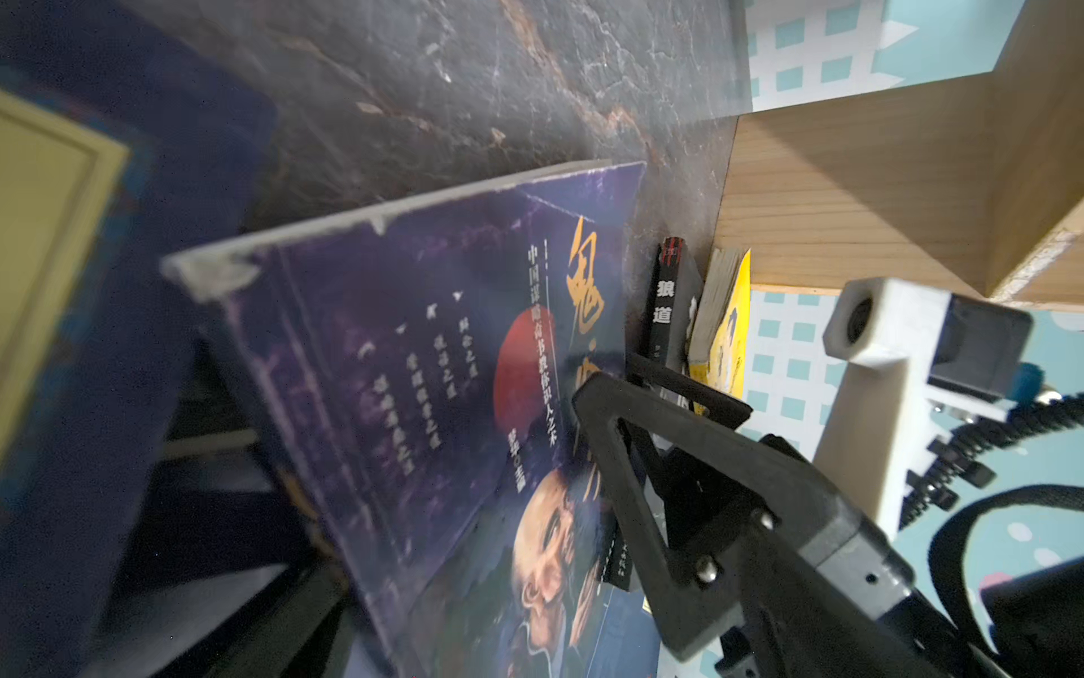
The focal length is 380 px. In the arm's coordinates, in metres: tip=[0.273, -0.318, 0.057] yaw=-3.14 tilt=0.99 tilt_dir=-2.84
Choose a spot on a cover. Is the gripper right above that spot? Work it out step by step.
Cover: pixel (422, 352)
Where the gripper would land: (484, 514)
Gap right in the picture ≈ -0.018 m
Gap up in the picture ≈ 0.048 m
Picture right, in the arm's axes = (cos(yaw), sin(yaw)) = (cos(-3.14), sin(-3.14)) = (-1.000, -0.002)
Picture up, in the arm's axes = (-sin(yaw), cos(yaw)) = (0.002, -1.000)
Move = gap right × picture right + gap up × picture up = -0.018 × (-1.000, -0.002) + 0.048 × (0.002, -1.000) = (0.018, -0.048) m
Goal = tip + move = (0.273, -0.318) + (0.018, -0.048) = (0.291, -0.366) m
Distance to move = √(0.018² + (-0.048)²) = 0.051 m
Lined up (within 0.02 m)? 0.051 ≥ 0.02, so no
